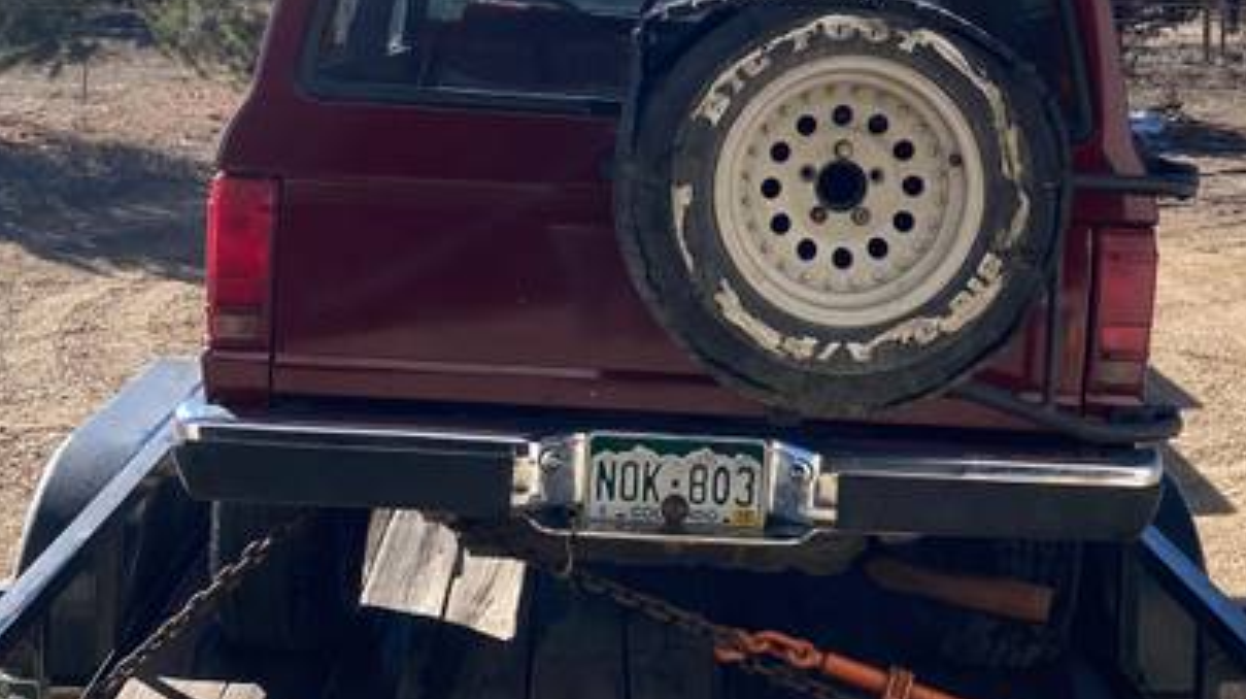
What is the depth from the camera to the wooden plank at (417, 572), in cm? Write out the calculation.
Edges: (413, 514), (396, 613)
True size parallel to the image plane ≈ 25.1 cm
Size in pixels = √((413 - 396)² + (613 - 514)²) = 100 px
Focal length ≈ 1770 px
Depth = focal length × true size / size in pixels = 1770 × 25.1 / 100 = 444.3 cm
